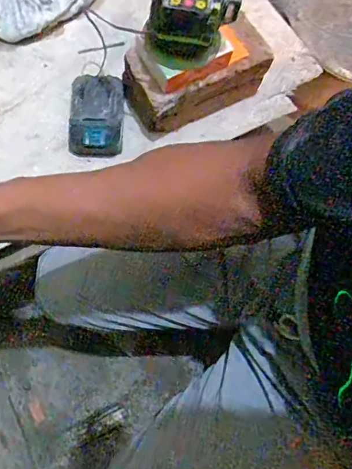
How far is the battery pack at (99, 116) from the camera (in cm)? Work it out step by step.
Opposite edges: (98, 75), (94, 157)
Physical size ≈ 11.7 cm
Size in pixels = √((98 − 94)² + (157 − 75)²) = 82 px
Focal length ≈ 450 px
Distance = focal length × physical size ÷ size in pixels = 450 × 11.7 ÷ 82 = 64.2 cm
